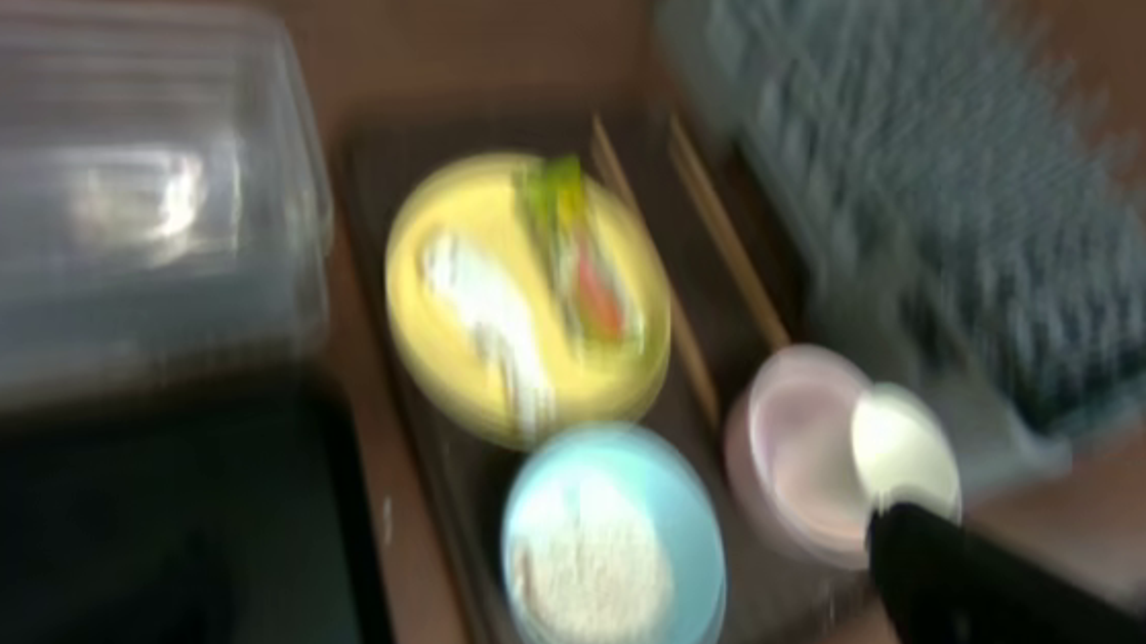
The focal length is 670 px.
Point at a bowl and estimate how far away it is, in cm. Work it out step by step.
Location: (609, 460)
Edge pixels: (503, 545), (722, 545)
Size in pixels = 722 − 503 = 219 px
Real size ≈ 11.6 cm
Depth = focal length × real size / size in pixels = 670 × 11.6 / 219 = 35.5 cm
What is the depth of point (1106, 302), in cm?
63.3
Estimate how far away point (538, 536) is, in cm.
35.5
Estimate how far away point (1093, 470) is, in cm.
56.0
